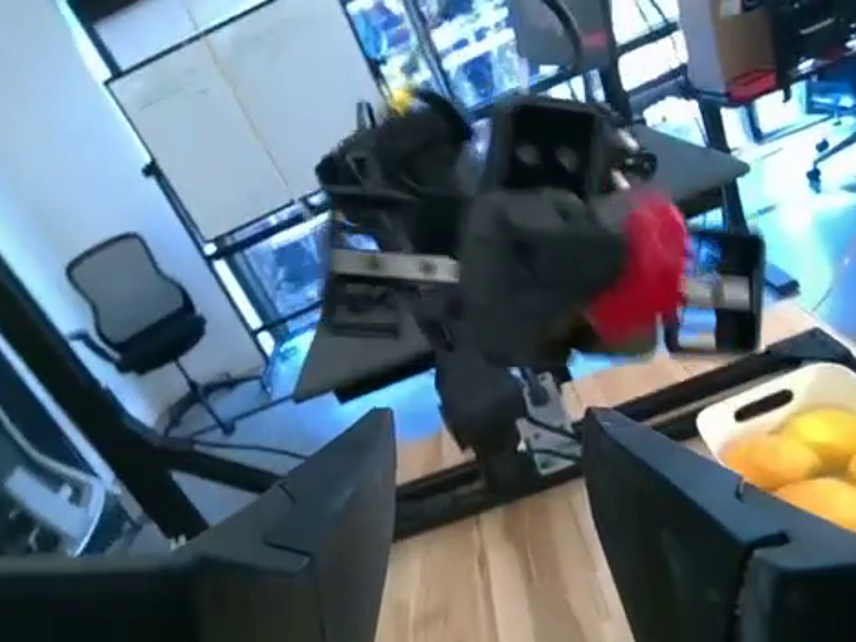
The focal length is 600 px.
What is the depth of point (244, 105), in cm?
295.9
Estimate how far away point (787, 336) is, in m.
0.696
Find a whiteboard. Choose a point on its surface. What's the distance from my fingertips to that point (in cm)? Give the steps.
Where the fingertips would meet: pixel (503, 431), depth ≈ 10.9 cm
Whiteboard: pixel (237, 103), depth ≈ 295.2 cm
Ahead = object depth - fingertip depth = 295.2 - 10.9 = 284.3 cm
Right of the fingertips ≈ -105.5 cm
Down from the fingertips ≈ -114.9 cm
Straight-line distance = √(ahead² + right² + down²) = √(284.3² + (-105.5)² + (-114.9)²) = 324.3 cm
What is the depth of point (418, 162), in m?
0.309
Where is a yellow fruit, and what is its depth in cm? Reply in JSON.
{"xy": [827, 496], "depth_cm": 44.7}
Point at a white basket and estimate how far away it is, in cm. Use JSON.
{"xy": [823, 386], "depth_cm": 53.8}
